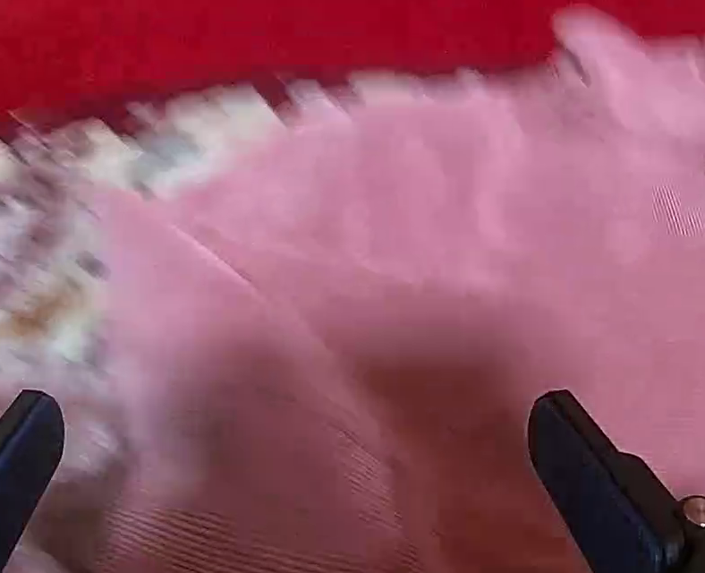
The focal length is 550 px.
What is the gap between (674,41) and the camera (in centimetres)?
31.7

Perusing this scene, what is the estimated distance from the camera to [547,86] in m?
0.251

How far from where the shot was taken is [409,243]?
0.202 metres

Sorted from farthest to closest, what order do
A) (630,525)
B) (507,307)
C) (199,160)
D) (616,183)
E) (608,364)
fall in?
1. (199,160)
2. (616,183)
3. (507,307)
4. (608,364)
5. (630,525)

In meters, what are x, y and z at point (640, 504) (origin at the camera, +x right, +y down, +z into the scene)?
(0.046, 0.035, 0.074)

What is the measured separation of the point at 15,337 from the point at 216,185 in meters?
0.114

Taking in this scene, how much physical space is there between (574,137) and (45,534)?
266mm

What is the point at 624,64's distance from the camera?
0.779 ft

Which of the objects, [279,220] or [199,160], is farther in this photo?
[199,160]

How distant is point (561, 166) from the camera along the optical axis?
228mm

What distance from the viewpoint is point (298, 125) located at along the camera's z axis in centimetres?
22.4

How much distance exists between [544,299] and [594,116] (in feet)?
0.360

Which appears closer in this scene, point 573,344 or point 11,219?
point 573,344

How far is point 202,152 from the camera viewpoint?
0.873 feet

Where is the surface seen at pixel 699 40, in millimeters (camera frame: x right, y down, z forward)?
(258, -168, 311)

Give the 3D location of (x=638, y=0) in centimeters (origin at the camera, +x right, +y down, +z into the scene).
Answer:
(21.2, -19.6, 31.5)

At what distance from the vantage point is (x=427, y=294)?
186mm

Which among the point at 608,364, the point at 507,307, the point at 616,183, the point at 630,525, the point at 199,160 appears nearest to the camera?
the point at 630,525

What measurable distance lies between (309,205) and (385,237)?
3.1 centimetres

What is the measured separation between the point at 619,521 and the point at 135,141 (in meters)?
0.317

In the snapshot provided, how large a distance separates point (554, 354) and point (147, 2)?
391 millimetres

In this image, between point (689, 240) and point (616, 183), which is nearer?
point (689, 240)

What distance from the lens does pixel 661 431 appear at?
5.49 inches
